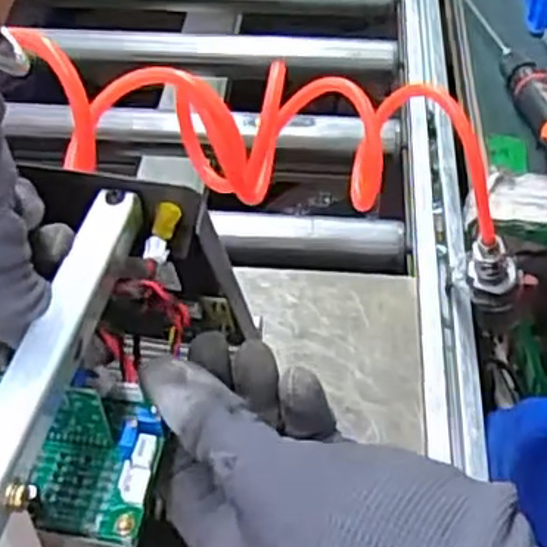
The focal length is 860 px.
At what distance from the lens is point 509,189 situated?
73.3cm

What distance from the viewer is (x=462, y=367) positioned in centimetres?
64.2

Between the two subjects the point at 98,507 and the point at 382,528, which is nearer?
the point at 382,528

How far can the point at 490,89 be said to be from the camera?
85.9cm

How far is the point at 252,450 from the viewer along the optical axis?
0.288 meters

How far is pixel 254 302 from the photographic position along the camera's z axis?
683 millimetres

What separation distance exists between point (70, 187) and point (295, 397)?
0.119 meters

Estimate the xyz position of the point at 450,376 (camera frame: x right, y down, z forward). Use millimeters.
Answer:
(132, 76, 650)

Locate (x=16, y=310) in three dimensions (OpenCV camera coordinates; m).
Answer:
(-0.084, 0.012, 0.281)

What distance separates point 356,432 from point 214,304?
0.820ft

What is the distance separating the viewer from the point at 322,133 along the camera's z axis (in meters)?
0.859

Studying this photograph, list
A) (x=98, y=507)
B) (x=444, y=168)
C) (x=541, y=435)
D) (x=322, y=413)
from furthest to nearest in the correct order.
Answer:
(x=444, y=168), (x=541, y=435), (x=322, y=413), (x=98, y=507)

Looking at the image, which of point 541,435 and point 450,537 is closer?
point 450,537

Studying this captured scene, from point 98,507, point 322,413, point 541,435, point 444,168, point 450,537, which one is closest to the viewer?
point 450,537

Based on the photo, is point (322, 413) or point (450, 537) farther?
point (322, 413)

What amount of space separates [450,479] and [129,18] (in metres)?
0.939

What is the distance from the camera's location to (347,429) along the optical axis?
608 millimetres

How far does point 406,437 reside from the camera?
0.599 m

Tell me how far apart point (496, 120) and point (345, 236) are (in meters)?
0.219

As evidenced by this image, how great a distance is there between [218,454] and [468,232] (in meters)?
0.485

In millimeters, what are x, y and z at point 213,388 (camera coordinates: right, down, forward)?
(-22, 40, 309)

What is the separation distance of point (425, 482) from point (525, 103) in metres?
0.583

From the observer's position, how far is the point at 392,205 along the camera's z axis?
85.6 cm
